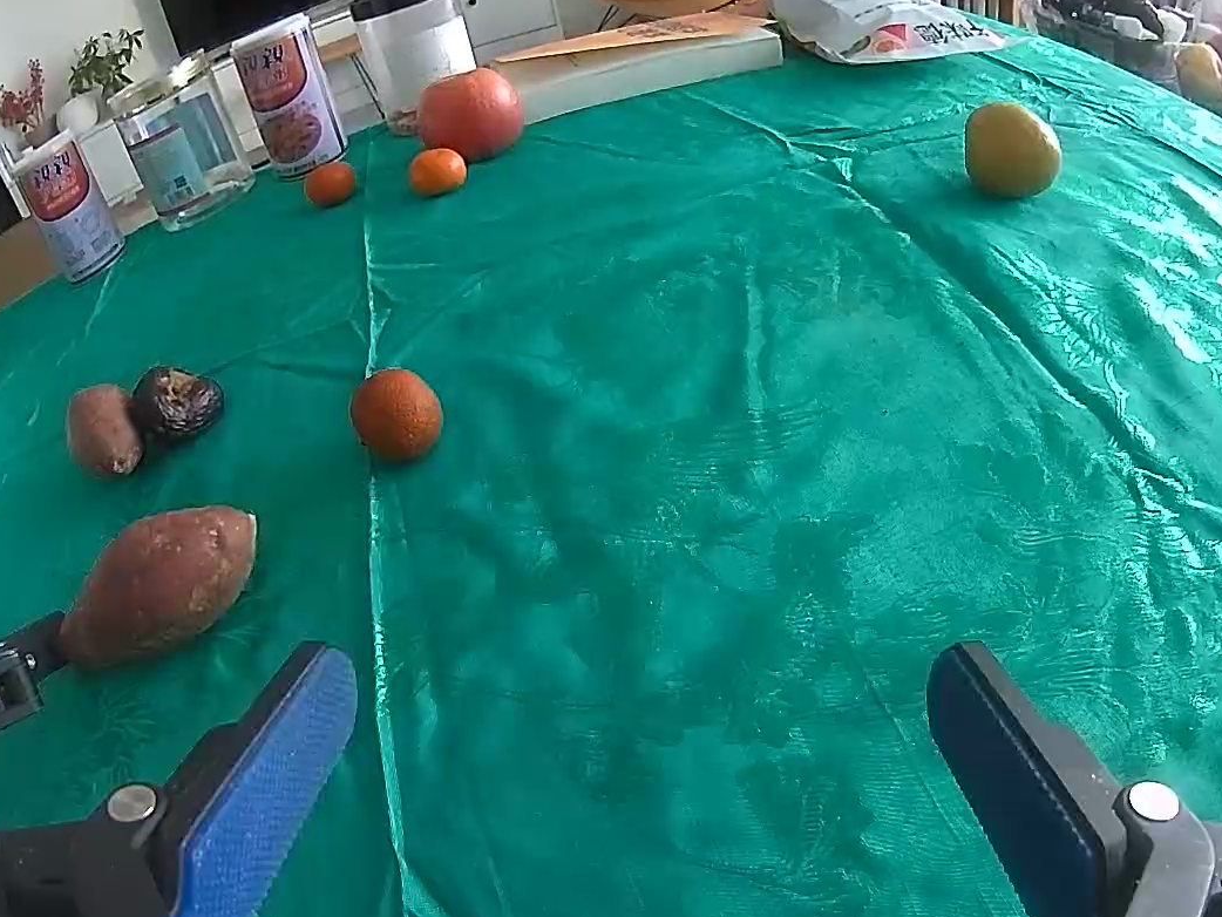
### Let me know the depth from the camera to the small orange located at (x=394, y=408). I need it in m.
around 0.225 meters

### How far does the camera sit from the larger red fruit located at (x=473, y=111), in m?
around 0.396 meters

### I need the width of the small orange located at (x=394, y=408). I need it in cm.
around 3.2 centimeters

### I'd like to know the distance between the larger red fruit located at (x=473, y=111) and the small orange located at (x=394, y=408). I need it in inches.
around 10.1 inches

